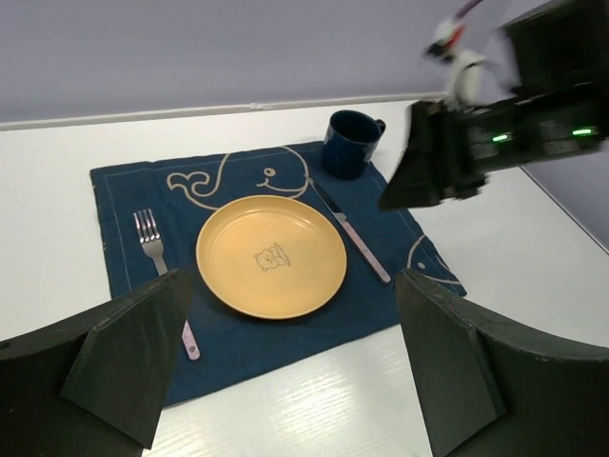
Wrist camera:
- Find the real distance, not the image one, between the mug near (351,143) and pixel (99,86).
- Roughly 0.422 m.
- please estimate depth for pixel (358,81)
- Roughly 0.806 m.
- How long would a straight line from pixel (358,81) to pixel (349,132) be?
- Roughly 0.226 m.
